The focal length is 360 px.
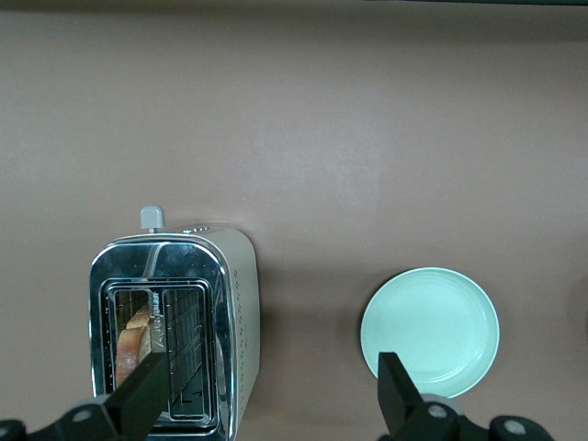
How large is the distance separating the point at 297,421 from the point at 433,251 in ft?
1.107

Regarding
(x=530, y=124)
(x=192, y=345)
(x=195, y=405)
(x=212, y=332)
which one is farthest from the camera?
(x=530, y=124)

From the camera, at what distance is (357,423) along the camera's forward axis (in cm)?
55.0

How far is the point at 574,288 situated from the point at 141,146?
0.683 meters

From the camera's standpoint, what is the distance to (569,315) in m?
0.524

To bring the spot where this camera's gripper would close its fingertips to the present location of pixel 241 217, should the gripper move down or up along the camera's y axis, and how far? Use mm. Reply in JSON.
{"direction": "up", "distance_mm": 73}

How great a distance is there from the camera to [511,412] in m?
0.536

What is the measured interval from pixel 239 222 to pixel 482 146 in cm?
37.8

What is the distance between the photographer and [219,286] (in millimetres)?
361

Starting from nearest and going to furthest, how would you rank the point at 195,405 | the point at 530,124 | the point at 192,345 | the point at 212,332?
the point at 212,332 → the point at 195,405 → the point at 192,345 → the point at 530,124

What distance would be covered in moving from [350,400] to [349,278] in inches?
7.49

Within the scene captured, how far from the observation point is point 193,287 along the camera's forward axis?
1.186 ft

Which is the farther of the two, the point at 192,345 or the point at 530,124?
the point at 530,124

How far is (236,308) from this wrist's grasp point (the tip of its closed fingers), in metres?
0.228

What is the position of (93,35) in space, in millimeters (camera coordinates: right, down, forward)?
(-311, -289, 538)

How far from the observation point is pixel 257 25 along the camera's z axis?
52.5cm

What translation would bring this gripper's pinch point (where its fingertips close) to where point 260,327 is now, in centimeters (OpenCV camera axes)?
(-4.6, 9.7, 38.5)

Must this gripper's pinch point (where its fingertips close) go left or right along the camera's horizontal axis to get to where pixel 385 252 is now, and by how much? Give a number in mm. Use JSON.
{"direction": "right", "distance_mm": 143}

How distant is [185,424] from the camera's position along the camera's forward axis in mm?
372

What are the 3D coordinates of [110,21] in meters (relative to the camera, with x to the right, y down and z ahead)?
(-0.283, -0.309, 0.536)

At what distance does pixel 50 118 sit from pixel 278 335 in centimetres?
49.1

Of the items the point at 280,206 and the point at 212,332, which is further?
the point at 280,206

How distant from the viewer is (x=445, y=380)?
1.739 feet

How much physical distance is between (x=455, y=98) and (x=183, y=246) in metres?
0.432

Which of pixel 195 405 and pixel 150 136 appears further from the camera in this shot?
pixel 150 136

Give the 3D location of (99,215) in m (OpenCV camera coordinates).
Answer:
(-0.309, -0.014, 0.553)

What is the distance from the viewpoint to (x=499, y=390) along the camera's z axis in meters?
0.535
